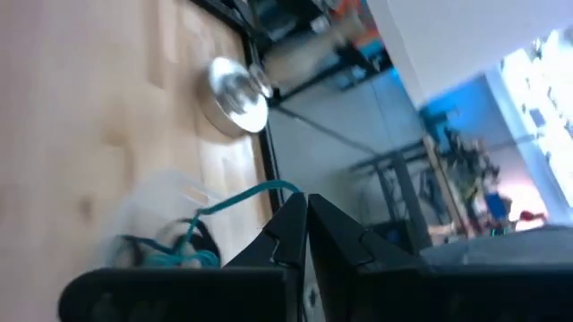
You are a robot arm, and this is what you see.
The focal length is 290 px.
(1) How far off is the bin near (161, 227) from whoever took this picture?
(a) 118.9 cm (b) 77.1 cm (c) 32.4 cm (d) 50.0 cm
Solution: (c) 32.4 cm
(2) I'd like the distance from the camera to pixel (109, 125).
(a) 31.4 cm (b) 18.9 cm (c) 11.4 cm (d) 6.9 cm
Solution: (a) 31.4 cm
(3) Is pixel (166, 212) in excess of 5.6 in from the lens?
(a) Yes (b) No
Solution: (a) Yes
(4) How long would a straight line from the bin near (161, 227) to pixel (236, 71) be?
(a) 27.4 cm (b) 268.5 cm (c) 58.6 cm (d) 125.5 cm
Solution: (a) 27.4 cm
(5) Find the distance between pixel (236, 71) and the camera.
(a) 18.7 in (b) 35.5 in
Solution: (a) 18.7 in
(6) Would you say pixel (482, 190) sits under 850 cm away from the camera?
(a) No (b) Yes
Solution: (b) Yes
